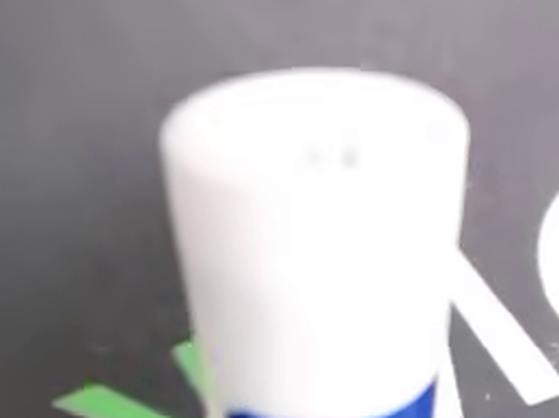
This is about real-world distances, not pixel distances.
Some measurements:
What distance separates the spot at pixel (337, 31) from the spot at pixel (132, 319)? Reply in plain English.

Somewhere around 6.3 cm.

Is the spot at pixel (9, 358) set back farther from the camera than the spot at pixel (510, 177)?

yes

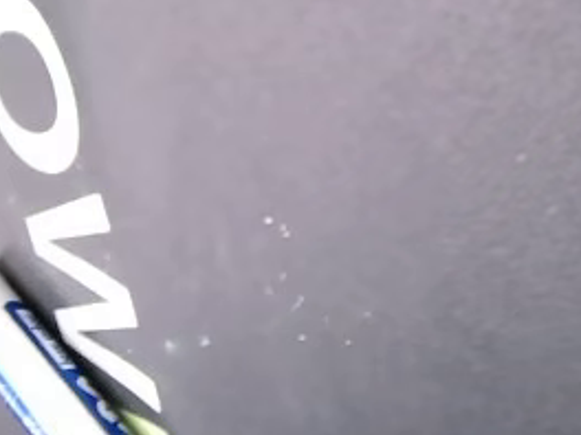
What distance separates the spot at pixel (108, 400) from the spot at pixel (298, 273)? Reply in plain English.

Somewhere around 8.7 cm.

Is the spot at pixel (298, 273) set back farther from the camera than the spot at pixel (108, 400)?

no

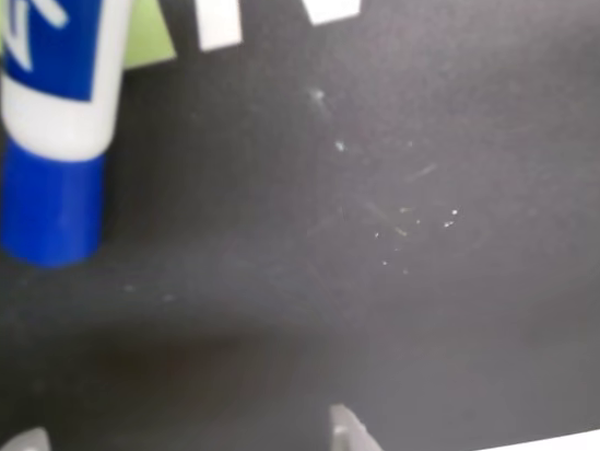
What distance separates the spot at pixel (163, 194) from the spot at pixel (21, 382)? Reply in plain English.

Somewhere around 9.1 cm.

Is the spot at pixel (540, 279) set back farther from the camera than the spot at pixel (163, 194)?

yes

